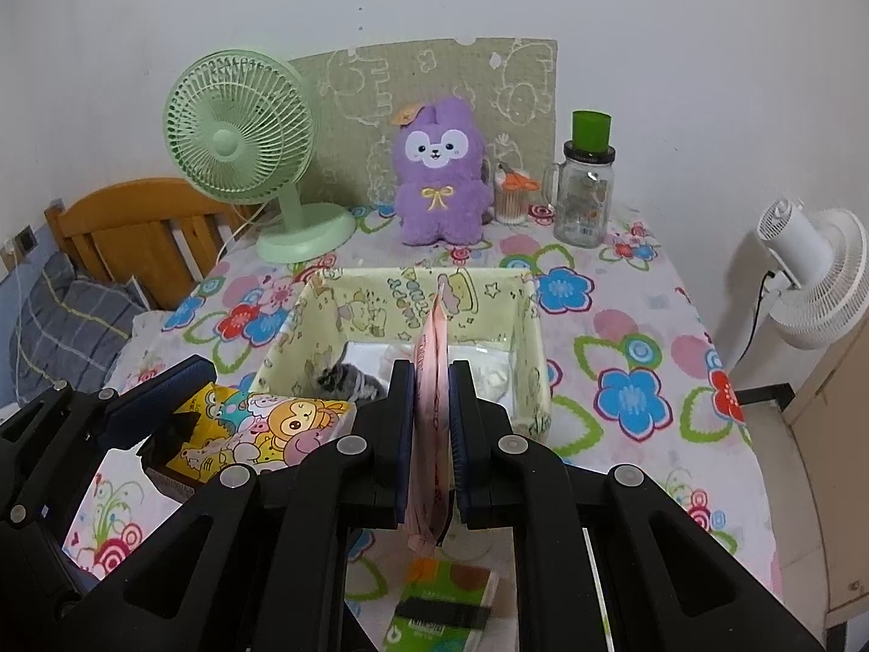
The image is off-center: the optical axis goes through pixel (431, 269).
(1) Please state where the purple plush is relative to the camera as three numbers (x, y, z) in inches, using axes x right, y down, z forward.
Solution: [0.5, -5.4, 19.9]
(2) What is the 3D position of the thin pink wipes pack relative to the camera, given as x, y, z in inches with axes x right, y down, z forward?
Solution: [0.0, 1.6, 4.4]
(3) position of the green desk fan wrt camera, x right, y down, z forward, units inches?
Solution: [-9.1, -6.2, 15.5]
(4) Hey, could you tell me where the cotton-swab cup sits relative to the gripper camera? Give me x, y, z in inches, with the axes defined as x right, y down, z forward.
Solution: [4.9, -4.9, 21.5]
